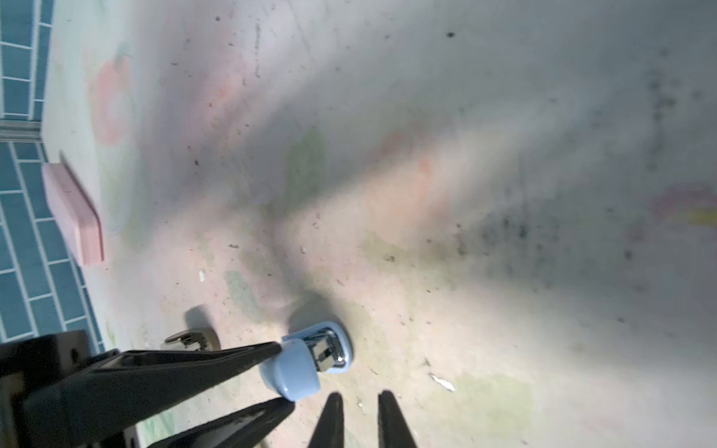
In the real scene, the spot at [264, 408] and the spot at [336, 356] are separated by 4.4 cm, point to point.
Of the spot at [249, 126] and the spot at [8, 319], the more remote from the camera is the spot at [8, 319].
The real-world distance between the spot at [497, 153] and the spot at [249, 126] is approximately 15.0 cm.
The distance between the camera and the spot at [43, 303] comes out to 61.0 cm.
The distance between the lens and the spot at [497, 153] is 10.7 cm.
